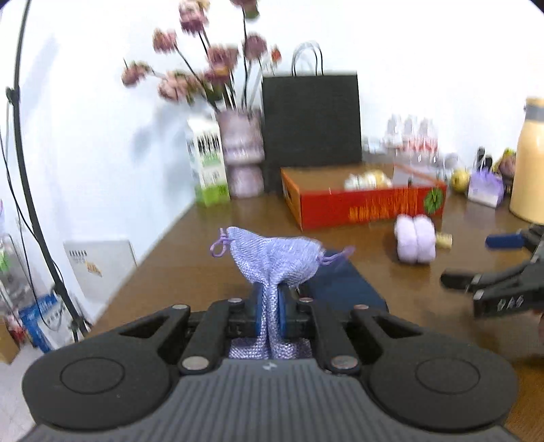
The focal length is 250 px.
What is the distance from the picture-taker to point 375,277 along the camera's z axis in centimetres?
29.7

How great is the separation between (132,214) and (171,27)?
0.676 m

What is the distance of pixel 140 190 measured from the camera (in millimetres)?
799

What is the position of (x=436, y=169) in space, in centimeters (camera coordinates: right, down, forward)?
(55.0, -18.9, 69.8)

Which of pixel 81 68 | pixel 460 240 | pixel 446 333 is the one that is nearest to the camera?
pixel 446 333

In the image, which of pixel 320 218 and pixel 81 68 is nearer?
pixel 320 218

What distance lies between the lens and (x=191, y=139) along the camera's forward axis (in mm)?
581

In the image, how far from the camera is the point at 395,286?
0.274 metres

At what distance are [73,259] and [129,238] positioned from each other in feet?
1.283

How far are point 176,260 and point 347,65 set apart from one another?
0.708m

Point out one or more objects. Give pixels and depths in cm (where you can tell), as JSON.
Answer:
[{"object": "cream jug", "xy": [530, 160]}, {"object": "lilac mesh drawstring pouch", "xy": [275, 255]}, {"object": "wooden table", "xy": [190, 258], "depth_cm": 38.6}]

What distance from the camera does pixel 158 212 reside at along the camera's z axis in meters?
0.829

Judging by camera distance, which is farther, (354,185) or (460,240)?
(354,185)

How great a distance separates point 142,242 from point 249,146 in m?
0.565

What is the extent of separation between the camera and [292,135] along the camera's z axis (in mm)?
623

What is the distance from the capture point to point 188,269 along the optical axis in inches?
13.98

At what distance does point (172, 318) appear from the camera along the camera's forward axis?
80mm

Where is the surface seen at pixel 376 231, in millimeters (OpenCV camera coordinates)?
(185, 10, 417)
